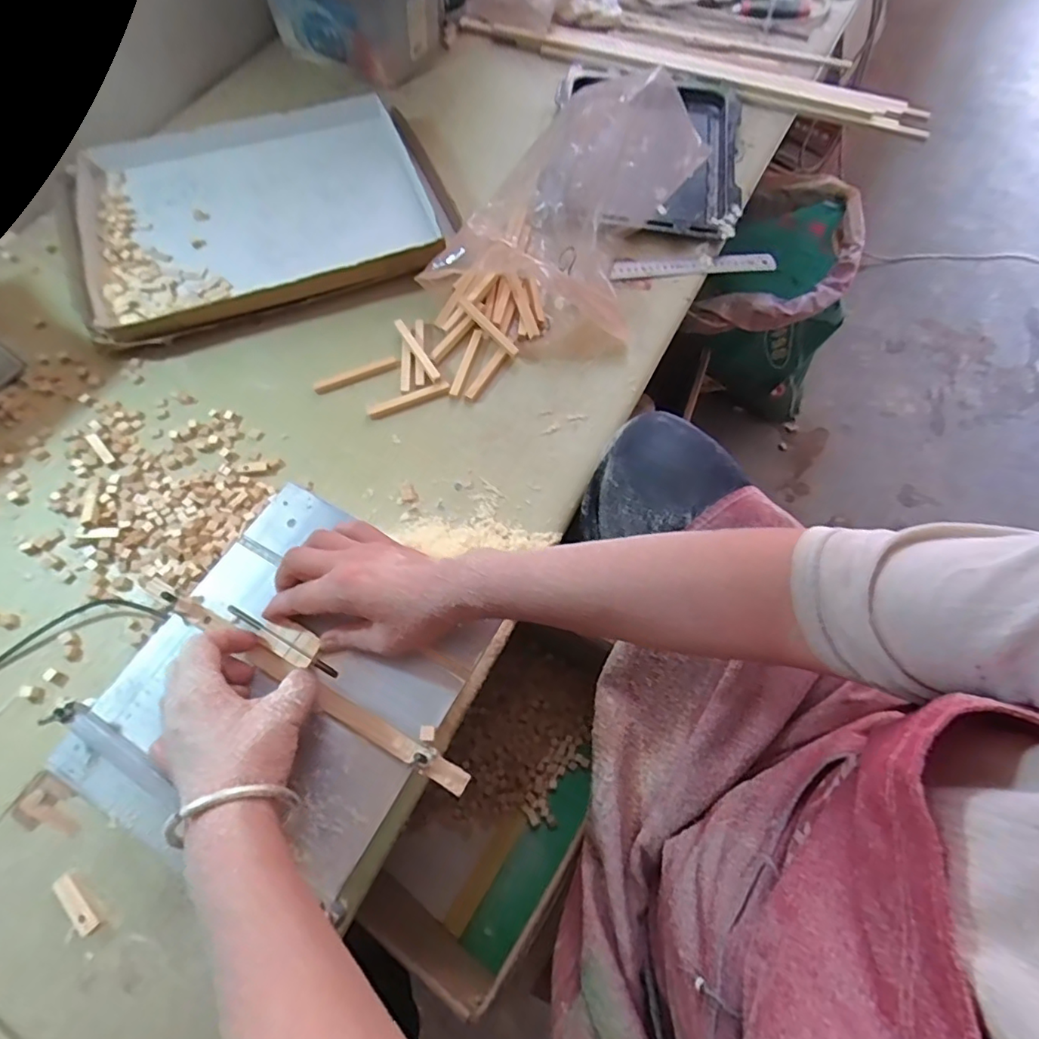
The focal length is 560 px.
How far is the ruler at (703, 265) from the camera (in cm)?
75.3
